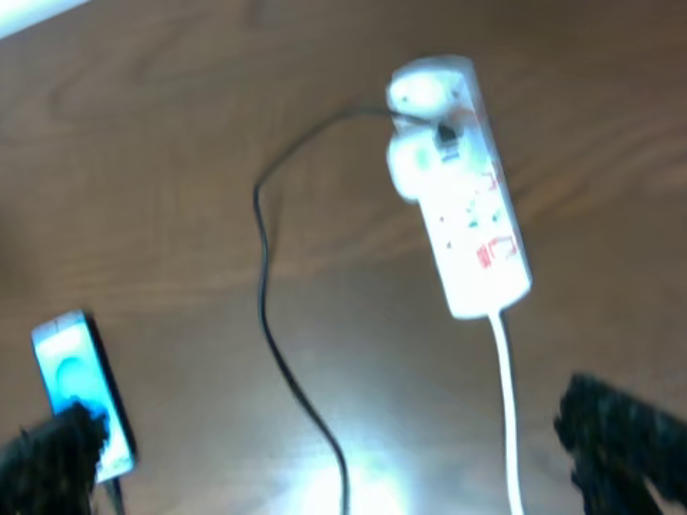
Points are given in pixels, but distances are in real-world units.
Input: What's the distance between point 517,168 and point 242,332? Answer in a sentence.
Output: The Euclidean distance from point 517,168 to point 242,332 measures 28.6 centimeters.
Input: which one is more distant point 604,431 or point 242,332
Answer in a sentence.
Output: Between point 604,431 and point 242,332, the object deeper in the scene is point 242,332.
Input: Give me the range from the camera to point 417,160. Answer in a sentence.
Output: The depth of point 417,160 is 35.7 centimeters.
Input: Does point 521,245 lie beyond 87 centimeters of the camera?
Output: No.
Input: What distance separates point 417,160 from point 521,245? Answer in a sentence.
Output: In the real scene, point 417,160 and point 521,245 are separated by 11.8 centimeters, point to point.
